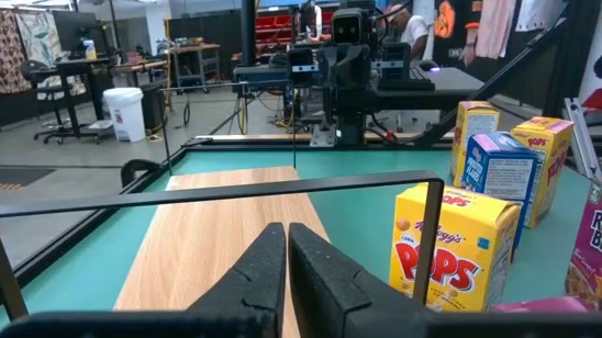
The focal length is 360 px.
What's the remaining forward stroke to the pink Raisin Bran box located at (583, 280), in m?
about 0.139 meters

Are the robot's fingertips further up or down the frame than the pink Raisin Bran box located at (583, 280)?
up

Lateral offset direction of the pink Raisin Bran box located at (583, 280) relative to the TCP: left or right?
right

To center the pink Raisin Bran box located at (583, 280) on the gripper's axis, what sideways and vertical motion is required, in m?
right: 0.251 meters; down: 0.118 meters

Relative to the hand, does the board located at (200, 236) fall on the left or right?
left

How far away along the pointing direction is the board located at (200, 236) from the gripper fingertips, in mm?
about 235 millimeters

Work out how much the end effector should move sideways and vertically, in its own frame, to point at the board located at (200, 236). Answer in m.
left: 0.068 meters; down: 0.133 meters

